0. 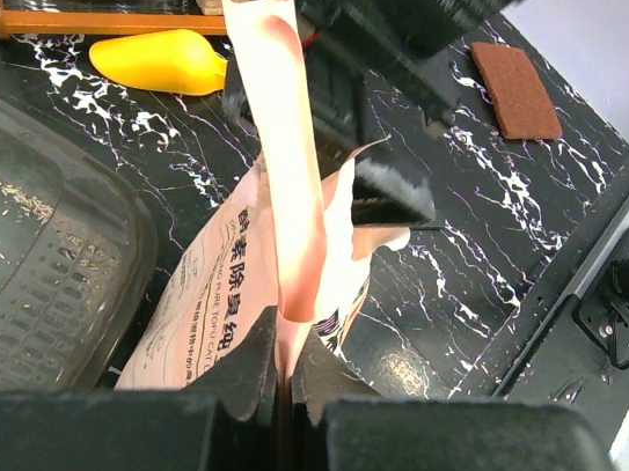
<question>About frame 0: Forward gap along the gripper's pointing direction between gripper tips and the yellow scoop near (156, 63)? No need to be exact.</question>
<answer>approximately 0.33m</answer>
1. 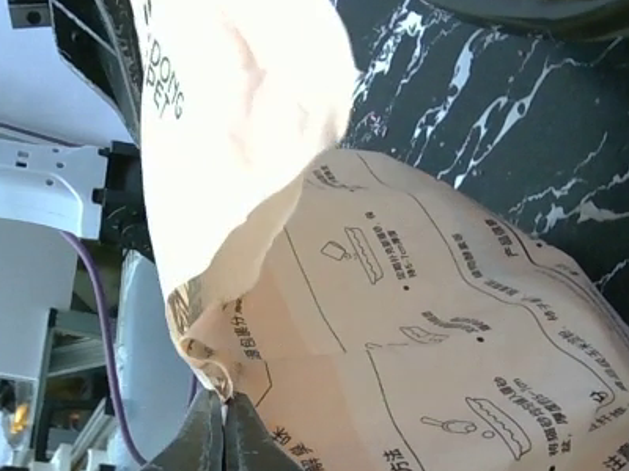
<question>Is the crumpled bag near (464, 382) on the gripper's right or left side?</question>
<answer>right</answer>
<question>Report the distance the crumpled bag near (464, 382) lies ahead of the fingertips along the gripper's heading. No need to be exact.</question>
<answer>approximately 0.01m</answer>
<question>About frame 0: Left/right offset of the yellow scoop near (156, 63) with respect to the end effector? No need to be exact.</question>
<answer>left by 0.13m</answer>
